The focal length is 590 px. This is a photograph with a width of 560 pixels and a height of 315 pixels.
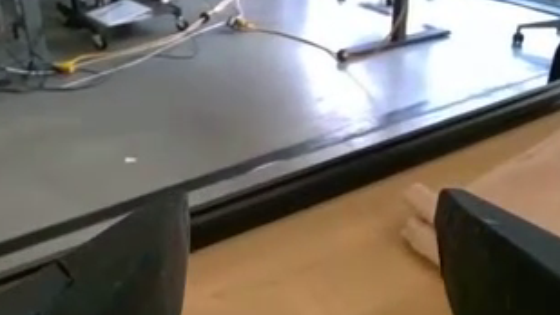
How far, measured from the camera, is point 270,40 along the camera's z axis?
3.131 m

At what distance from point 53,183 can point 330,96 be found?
1.186 metres

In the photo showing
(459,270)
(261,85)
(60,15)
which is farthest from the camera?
(60,15)

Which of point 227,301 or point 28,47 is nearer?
point 227,301

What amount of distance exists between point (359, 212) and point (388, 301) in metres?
0.084

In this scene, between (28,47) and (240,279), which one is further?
(28,47)

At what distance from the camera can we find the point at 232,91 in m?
2.570

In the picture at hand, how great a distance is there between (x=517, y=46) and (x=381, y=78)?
883 millimetres

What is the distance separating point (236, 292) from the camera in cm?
34.1

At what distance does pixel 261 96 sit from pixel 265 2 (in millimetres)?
1417

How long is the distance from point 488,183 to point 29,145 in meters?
2.029

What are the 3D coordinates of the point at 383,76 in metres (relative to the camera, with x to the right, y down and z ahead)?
(0.477, -0.377, 2.720)

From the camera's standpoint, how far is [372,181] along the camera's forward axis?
0.441 meters

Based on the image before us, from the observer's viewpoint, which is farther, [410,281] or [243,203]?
[243,203]

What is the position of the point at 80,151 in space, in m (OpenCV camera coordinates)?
(-0.726, -0.025, 2.113)

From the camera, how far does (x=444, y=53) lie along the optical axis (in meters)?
2.972

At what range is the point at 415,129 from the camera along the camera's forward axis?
1.514ft

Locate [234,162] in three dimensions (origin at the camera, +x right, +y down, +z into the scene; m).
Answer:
(-0.159, 0.013, 2.048)

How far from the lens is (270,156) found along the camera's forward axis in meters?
2.090

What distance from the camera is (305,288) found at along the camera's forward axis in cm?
34.4

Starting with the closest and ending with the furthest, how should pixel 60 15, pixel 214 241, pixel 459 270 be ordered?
pixel 459 270, pixel 214 241, pixel 60 15

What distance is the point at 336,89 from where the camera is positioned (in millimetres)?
2594

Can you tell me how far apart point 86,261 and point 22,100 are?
2657mm
